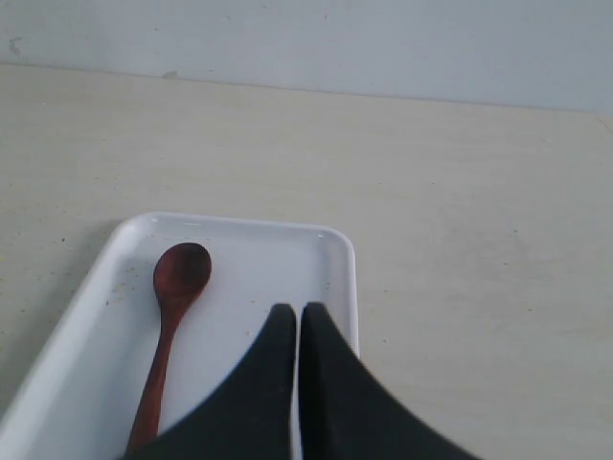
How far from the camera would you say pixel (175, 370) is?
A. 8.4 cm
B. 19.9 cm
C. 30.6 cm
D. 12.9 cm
C
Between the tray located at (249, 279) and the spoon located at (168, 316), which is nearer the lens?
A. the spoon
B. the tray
A
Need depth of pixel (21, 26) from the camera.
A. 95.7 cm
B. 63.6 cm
B
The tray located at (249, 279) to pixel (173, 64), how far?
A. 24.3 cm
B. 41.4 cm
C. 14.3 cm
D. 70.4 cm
B
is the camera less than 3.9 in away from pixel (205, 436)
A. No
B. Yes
B
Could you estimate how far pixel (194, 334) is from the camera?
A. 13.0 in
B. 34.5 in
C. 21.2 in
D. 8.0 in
A
